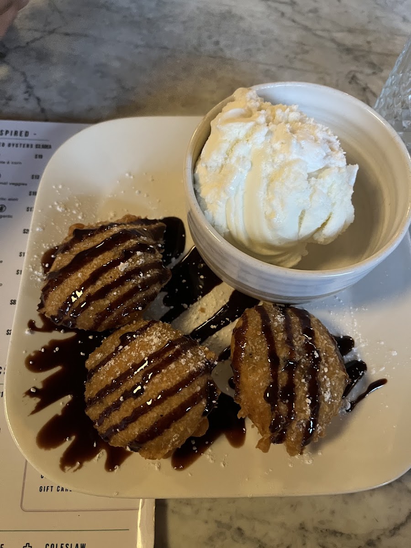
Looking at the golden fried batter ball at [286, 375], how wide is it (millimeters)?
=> I'd say 44 millimeters.
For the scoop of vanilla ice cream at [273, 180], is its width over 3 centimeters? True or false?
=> True.
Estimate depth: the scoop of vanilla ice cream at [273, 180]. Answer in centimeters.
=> It's 21.2 centimeters away.
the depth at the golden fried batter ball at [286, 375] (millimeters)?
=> I'd estimate 214 millimeters.
